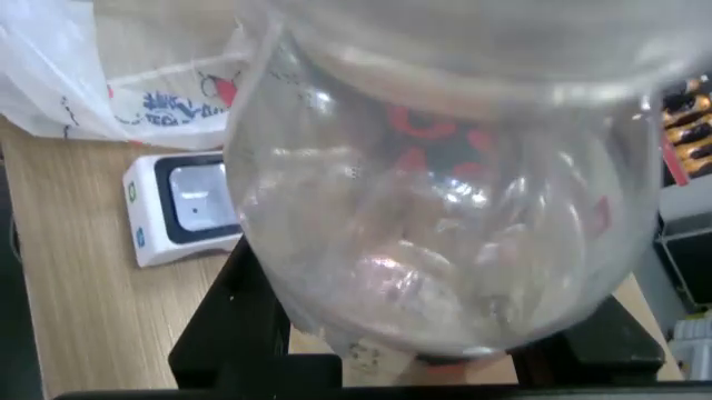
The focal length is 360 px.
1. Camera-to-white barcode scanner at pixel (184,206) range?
~34.0 cm.
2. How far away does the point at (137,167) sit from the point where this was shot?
~33.4 cm.
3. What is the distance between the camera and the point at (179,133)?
~35.4 cm.
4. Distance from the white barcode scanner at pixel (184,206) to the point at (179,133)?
~7.3 cm.
